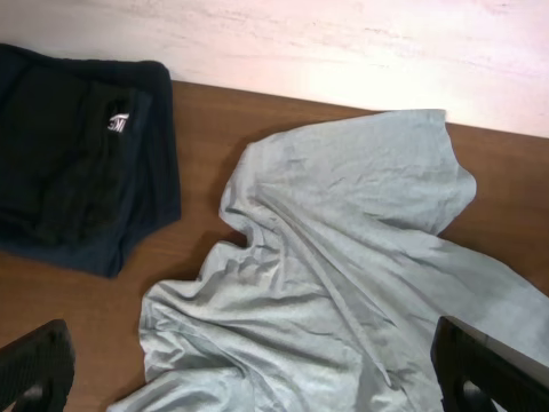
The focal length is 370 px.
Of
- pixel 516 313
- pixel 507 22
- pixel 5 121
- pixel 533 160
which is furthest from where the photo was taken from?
pixel 533 160

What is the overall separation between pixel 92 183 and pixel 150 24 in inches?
7.33

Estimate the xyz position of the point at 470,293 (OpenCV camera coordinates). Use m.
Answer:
(0.247, 0.111, 0.479)

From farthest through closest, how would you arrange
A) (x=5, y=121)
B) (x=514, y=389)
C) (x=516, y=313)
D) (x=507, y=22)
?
(x=516, y=313) → (x=5, y=121) → (x=507, y=22) → (x=514, y=389)

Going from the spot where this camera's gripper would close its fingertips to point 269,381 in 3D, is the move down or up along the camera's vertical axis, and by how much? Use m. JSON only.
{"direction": "down", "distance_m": 0.162}

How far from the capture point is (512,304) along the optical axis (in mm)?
483

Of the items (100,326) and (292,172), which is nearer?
(100,326)

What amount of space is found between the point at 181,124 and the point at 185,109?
23 millimetres

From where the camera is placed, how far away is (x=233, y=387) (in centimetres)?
40.4

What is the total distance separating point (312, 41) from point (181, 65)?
0.17 meters

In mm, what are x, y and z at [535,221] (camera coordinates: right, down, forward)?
(356, 21, 521)

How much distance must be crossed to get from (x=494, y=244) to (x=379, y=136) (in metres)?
0.21

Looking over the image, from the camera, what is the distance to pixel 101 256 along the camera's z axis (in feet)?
1.29

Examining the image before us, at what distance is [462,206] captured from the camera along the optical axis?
1.673 feet

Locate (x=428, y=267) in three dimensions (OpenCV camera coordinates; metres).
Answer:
(0.194, 0.078, 0.480)

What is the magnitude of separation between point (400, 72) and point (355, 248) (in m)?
0.22

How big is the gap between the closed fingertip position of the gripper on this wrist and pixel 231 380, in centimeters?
35.1

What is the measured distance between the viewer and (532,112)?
0.51m

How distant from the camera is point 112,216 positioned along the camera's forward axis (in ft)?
1.31

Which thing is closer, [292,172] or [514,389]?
[514,389]

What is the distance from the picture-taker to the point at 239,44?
420 millimetres

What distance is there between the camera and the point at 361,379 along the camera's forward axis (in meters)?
0.43

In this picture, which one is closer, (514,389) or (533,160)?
(514,389)

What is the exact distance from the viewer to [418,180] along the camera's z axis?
51.1 centimetres

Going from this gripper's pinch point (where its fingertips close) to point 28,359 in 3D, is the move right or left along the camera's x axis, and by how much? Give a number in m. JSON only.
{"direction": "left", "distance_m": 0.046}

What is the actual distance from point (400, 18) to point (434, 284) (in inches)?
12.24

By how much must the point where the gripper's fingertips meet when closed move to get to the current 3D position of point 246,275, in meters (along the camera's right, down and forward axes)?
(-0.029, 0.049, 0.350)
